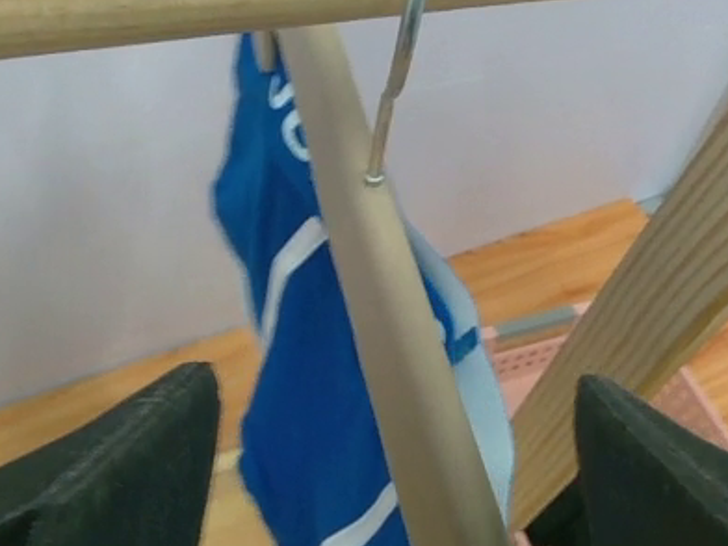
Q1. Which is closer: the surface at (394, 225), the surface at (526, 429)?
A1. The surface at (394, 225).

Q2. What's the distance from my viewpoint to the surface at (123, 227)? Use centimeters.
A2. 58.2 cm.

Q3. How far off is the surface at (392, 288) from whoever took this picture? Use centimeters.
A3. 16.5 cm.

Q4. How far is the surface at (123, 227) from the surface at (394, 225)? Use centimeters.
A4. 44.5 cm.

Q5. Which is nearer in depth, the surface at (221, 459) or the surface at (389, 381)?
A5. The surface at (389, 381).

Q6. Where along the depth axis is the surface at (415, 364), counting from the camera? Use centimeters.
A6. 15.6 cm.

